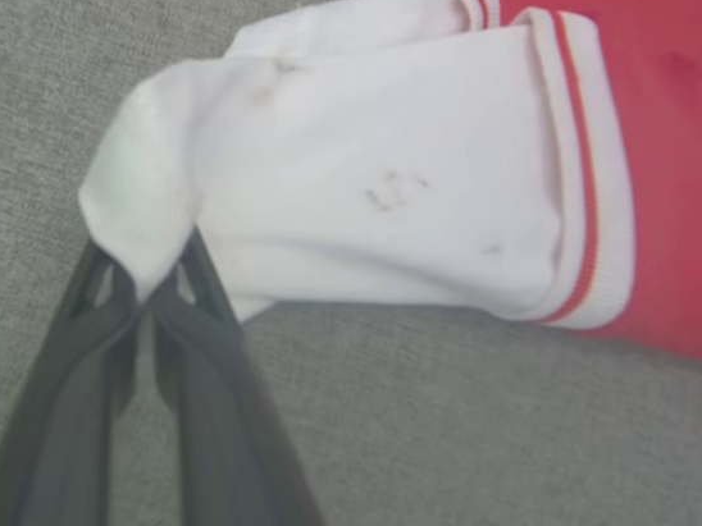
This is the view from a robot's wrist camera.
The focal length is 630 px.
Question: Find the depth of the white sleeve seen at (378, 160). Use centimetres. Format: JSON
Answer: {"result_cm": 12.5}

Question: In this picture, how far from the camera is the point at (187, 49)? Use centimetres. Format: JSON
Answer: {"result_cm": 14.4}

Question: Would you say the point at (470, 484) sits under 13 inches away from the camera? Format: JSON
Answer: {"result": true}

